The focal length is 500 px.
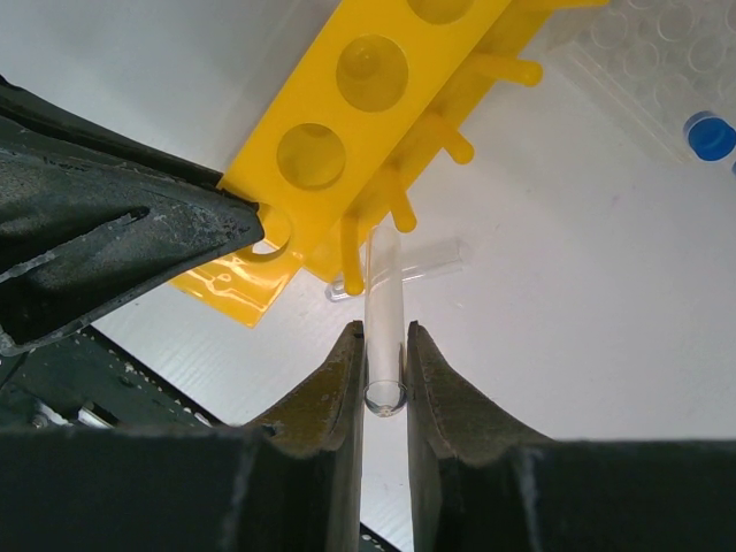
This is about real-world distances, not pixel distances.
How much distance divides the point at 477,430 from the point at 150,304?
26.4 centimetres

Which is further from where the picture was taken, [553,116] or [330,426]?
[553,116]

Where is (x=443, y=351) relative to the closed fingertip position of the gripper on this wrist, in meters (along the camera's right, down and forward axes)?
(0.038, 0.027, 0.140)

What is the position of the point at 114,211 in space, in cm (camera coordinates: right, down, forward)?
(-7.5, -1.9, 15.0)

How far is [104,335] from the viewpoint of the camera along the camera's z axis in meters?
0.307

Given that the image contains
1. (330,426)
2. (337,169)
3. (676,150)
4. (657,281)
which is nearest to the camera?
(330,426)

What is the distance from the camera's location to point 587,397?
0.957ft

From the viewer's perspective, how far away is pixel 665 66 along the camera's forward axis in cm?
22.6

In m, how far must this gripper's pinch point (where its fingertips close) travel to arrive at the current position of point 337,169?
0.058

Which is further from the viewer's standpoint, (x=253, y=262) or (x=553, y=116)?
(x=553, y=116)

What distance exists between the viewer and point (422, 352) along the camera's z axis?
11.5cm

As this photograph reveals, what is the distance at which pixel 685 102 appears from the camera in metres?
0.231

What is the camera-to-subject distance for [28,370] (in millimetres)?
312

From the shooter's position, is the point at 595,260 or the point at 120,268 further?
the point at 595,260

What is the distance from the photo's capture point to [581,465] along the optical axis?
1.25 inches

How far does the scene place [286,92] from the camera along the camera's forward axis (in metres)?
0.151

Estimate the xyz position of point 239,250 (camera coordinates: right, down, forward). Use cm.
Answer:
(-4.6, -0.9, 18.1)

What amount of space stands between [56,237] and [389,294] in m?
0.100

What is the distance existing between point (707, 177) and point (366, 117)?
19.5cm

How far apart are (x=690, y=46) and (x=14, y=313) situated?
289mm

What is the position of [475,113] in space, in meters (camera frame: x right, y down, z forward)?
(0.054, -0.081, 0.244)

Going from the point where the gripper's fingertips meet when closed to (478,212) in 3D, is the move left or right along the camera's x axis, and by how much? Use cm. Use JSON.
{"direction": "right", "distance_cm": 5.3}

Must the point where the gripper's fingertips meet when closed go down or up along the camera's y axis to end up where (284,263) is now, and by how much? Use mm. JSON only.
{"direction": "up", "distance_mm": 21}

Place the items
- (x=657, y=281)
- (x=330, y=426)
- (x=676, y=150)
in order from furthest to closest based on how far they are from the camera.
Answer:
(x=657, y=281)
(x=676, y=150)
(x=330, y=426)

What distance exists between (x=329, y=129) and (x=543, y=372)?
20.1 centimetres

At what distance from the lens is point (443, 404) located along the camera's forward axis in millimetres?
85

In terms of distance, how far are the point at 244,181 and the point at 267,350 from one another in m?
0.156
